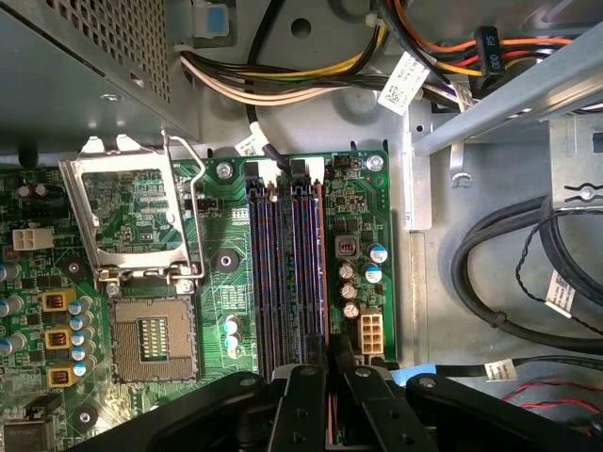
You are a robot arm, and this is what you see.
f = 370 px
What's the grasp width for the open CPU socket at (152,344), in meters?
0.041 m
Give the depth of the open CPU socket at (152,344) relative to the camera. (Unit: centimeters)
18.2 cm
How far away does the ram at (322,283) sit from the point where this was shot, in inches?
6.7 in
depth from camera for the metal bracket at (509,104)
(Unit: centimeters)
9.7 cm
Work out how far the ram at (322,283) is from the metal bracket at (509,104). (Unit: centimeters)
10.4 cm
